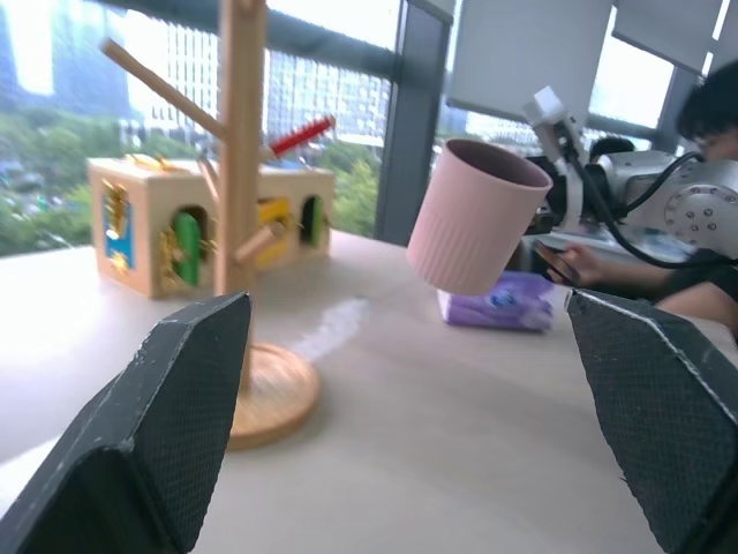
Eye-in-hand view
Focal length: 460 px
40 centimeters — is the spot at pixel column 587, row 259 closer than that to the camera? no
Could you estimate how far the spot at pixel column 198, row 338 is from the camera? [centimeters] 7.3 centimeters
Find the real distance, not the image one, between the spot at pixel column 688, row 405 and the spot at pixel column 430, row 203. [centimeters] 28.6 centimeters
